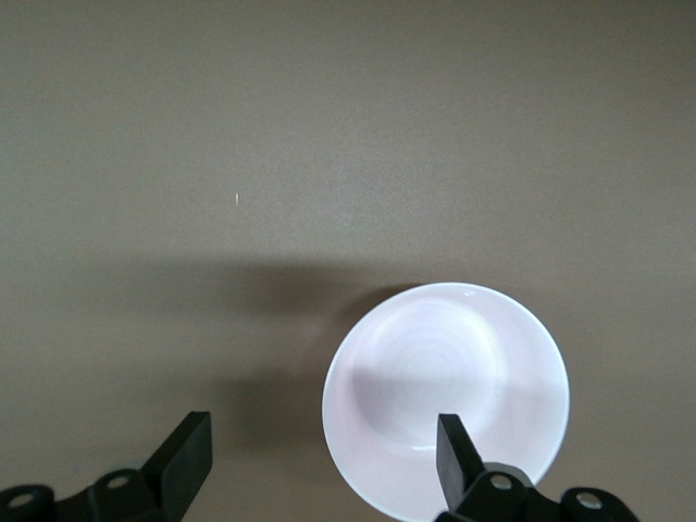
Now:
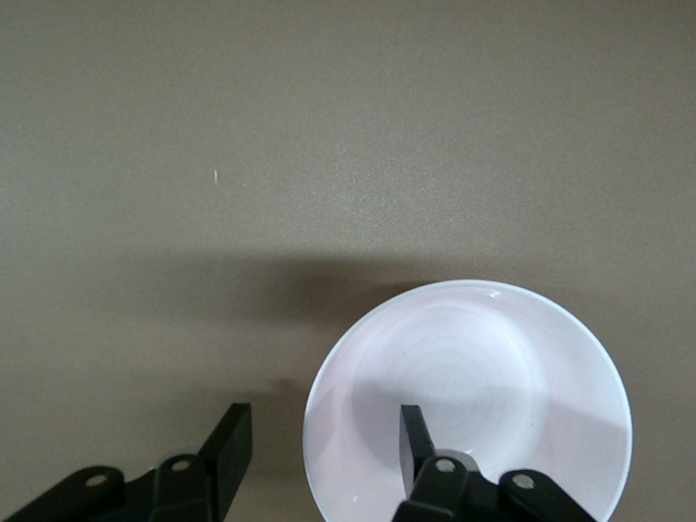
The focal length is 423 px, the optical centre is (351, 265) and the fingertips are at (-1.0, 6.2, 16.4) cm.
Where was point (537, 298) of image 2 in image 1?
[501, 296]
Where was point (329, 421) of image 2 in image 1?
[336, 398]
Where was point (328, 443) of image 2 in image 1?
[337, 415]
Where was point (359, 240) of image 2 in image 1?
[356, 250]
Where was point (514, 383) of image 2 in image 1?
[483, 364]
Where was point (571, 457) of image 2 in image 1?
[525, 421]
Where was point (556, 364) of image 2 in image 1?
[514, 348]
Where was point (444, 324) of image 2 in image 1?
[426, 318]
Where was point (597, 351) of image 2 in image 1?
[546, 339]
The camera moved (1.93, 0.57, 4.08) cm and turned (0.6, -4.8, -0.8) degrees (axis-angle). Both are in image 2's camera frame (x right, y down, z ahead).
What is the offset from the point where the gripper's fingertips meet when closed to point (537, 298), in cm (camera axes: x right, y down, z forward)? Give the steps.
Same point in image 1: (501, 296)
Lens distortion: small
Corrected for the turn = (501, 296) rotated by (-0.6, 4.8, 0.8) degrees = (542, 304)
Parallax in y = 304 − 298 = 6 px, too small to triangulate
Estimated depth ≈ 15.5 cm
Right of the camera = (x − centre x) × depth / focal length = (537 − 351) × 15.5 / 423 = 6.8 cm
Down from the camera = (y − centre y) × depth / focal length = (298 − 265) × 15.5 / 423 = 1.2 cm
Offset = (right, down, depth) − fingertips = (6.8, 1.2, 15.5) − (-1.0, 6.2, 16.4) = (7.8, -5.0, -0.9) cm
Between the fingers? no
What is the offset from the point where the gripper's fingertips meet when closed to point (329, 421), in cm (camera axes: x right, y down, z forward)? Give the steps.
Same point in image 1: (336, 398)
Lens distortion: small
Corrected for the turn = (336, 398) rotated by (-0.6, 4.8, 0.8) degrees = (370, 403)
Parallax in x = 370 − 329 = 41 px
Pixels from centre = 370 − 351 = 19 px
Depth = (focal length × move right − pixels from centre × move ahead) / parallax = (423 × 1.93 − 19 × 4.08) / 41 = (816.39 − 77.52) / 41 = 738.87 / 41 = 18.0 cm
Right of the camera = (x − centre x) × depth / focal length = (329 − 351) × 18.0 / 423 = -0.9 cm
Down from the camera = (y − centre y) × depth / focal length = (421 − 265) × 18.0 / 423 = 6.6 cm
Offset = (right, down, depth) − fingertips = (-0.9, 6.6, 18.0) − (-1.0, 6.2, 16.4) = (0.1, 0.4, 1.6) cm
Between the fingers? no
